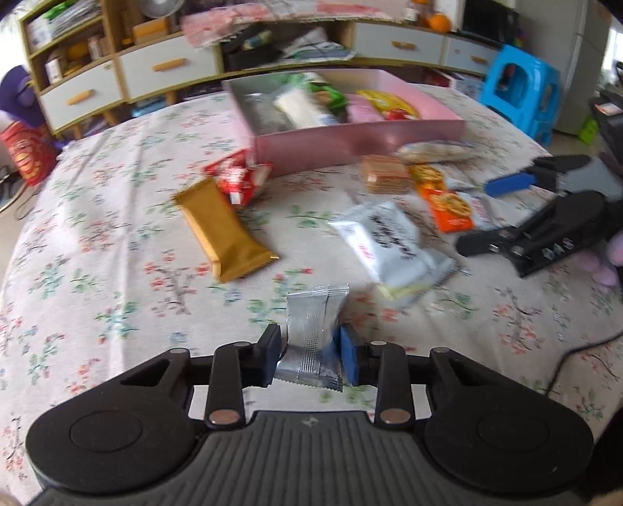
So how far is pixel (146, 209) from the gold bar at pixel (222, 230) (inches)? No need to be exact. Digits only. -> 4
how far apart the small silver packet at pixel (312, 335) and pixel (92, 338)
Answer in inches. No need to be exact. Digits only. -> 6
If I'm looking through this camera, how far away is the red packet at pixel (241, 179) (inches)? No need to be exact. Digits only. -> 8
Say how far the red packet at pixel (241, 179) is from the floral tablecloth at pixel (117, 273). Answer in inches. No need to be exact. Digits only. -> 5
